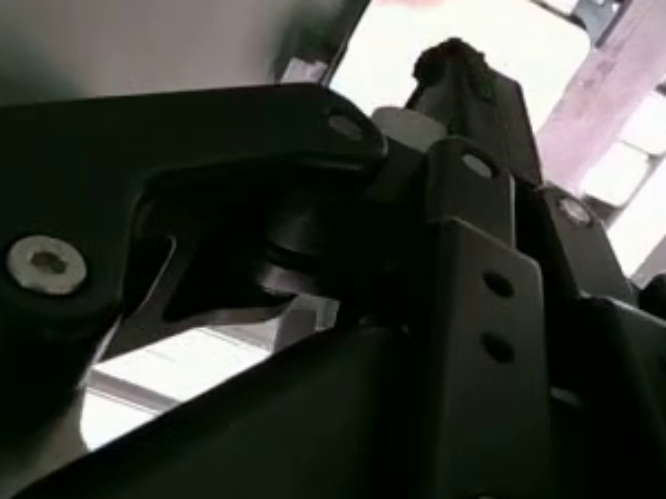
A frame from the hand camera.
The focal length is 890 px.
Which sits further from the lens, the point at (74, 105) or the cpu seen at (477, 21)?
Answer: the cpu seen at (477, 21)
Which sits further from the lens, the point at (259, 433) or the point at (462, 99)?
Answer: the point at (462, 99)
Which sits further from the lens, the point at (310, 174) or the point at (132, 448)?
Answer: the point at (310, 174)
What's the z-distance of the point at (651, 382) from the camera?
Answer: 90 mm
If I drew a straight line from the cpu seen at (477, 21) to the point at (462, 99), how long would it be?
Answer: 28 mm
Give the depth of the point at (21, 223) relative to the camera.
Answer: 81 mm
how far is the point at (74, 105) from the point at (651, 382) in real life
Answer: 68 mm
